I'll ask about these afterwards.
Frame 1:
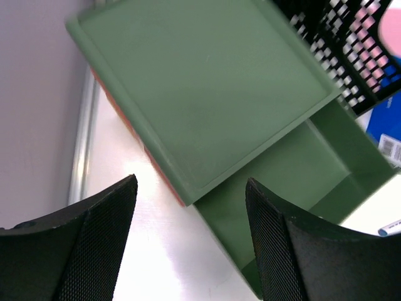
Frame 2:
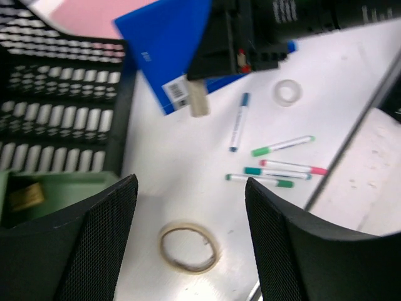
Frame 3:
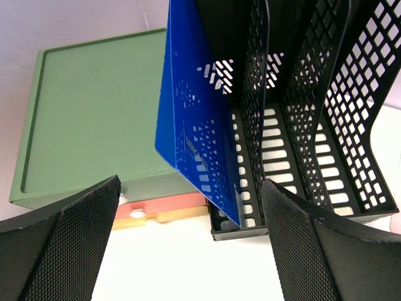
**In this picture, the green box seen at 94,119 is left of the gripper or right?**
left

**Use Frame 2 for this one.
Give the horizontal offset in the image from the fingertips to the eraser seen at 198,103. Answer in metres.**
0.003 to the right

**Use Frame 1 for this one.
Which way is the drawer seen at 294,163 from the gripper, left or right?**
right

